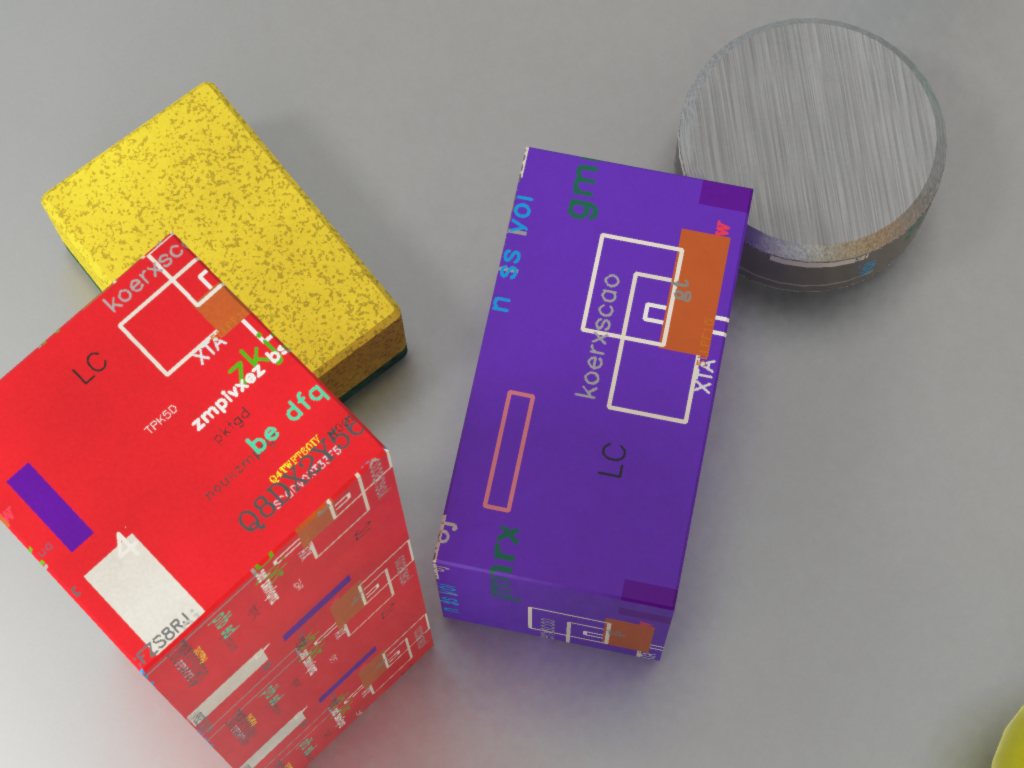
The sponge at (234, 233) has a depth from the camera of 26 inches.
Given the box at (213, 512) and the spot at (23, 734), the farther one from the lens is the spot at (23, 734).
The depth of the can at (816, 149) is 26 inches.
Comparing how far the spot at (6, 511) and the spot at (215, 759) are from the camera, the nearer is the spot at (6, 511).
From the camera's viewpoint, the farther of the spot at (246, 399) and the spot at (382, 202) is the spot at (382, 202).
